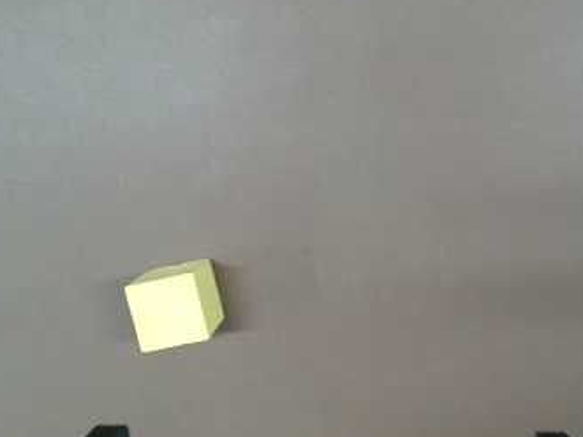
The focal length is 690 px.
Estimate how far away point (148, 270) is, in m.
0.634
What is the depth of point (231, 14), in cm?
60.5
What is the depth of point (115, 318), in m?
0.639
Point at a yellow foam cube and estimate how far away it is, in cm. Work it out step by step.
Pixel: (171, 300)
Opposite edges: (132, 316), (218, 295)
Size in the image = √((218 − 132)² + (316 − 295)²) = 89 px
True size ≈ 7.5 cm
Distance from the camera = focal length × true size / size in the image = 690 × 7.5 / 89 = 58.1 cm
